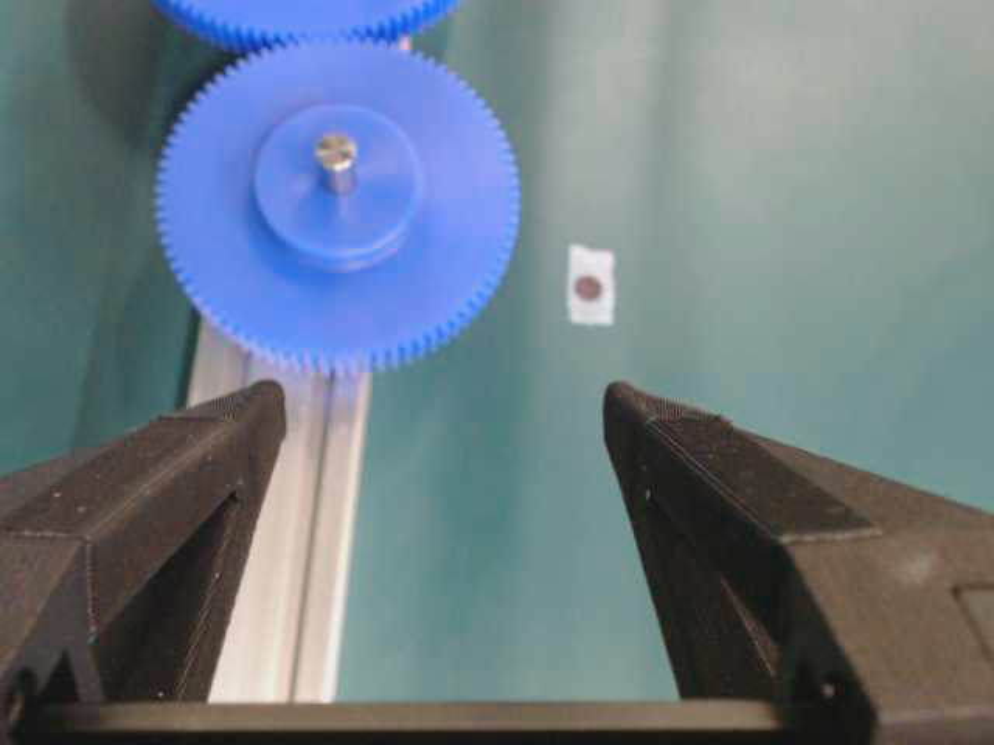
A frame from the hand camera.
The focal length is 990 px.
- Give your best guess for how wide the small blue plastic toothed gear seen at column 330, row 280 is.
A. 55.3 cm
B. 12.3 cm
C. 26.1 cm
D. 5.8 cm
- B.
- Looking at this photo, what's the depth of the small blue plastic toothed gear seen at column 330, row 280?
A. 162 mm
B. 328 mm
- B.
